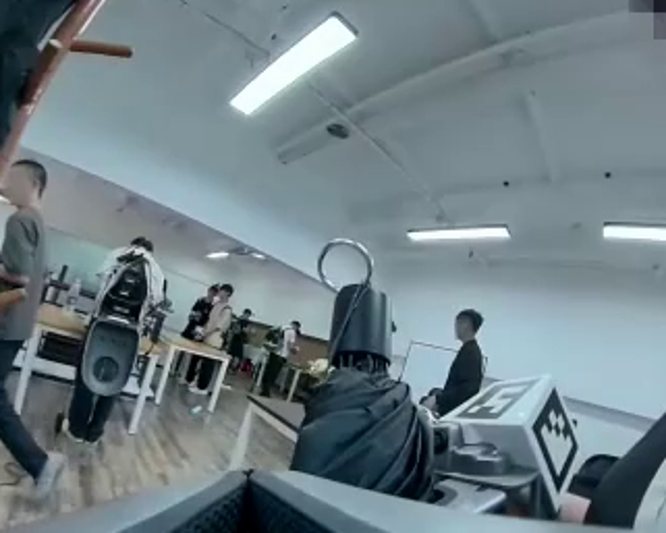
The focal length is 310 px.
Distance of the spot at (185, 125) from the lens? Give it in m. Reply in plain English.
About 3.210 m.
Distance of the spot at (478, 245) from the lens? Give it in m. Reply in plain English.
About 4.700 m.
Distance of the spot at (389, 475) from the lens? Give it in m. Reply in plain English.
About 0.134 m.
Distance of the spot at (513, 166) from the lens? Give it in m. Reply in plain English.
About 3.345 m.
